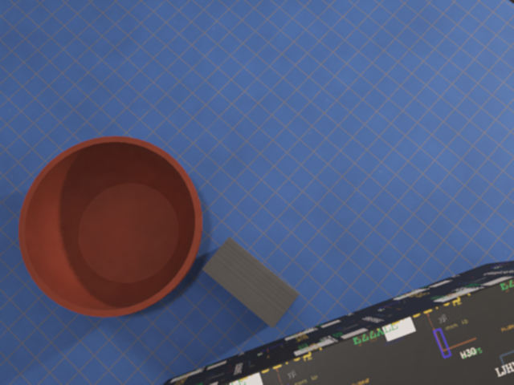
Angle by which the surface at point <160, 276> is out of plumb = 38°
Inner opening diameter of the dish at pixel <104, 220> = 10.9 centimeters
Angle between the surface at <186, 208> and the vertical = 28°
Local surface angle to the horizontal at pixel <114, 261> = 0°
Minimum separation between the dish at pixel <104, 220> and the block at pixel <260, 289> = 0.7 centimeters
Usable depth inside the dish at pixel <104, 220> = 4.7 centimeters
